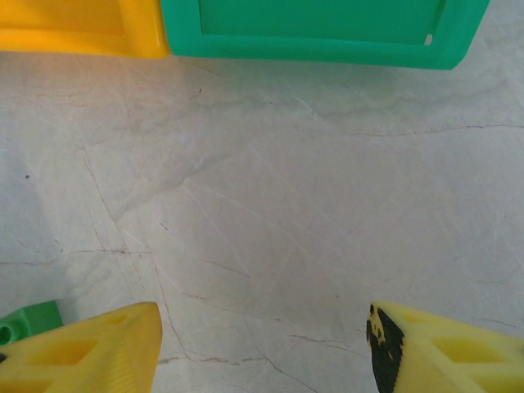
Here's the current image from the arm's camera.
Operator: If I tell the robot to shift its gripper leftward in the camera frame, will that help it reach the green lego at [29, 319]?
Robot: Yes
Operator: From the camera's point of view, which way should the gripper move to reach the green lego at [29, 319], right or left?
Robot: Left
